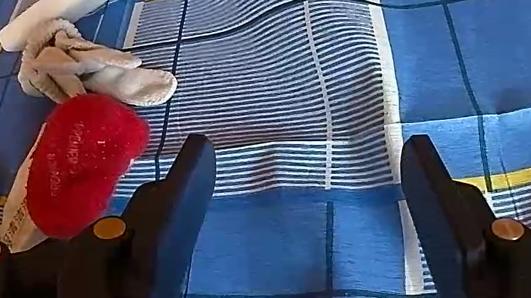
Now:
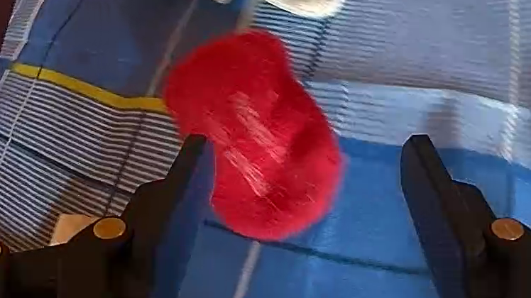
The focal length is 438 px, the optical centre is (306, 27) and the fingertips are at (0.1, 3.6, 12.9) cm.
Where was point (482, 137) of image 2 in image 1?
[302, 175]
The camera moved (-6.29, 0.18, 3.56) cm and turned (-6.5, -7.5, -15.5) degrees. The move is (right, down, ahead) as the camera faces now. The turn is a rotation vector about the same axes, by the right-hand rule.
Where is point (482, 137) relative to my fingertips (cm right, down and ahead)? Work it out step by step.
In image 1: (302, 175)
Lens distortion: too large to triangulate
Depth by eye ~ 16.2 cm
Right of the camera ~ 7.1 cm
Down from the camera ~ 4.4 cm
From the fingertips = (right, down, depth) - fingertips = (7.1, 4.4, 16.2) - (0.1, 3.6, 12.9) = (7.0, 0.8, 3.3) cm
Would the fingertips close on that exact spot? no
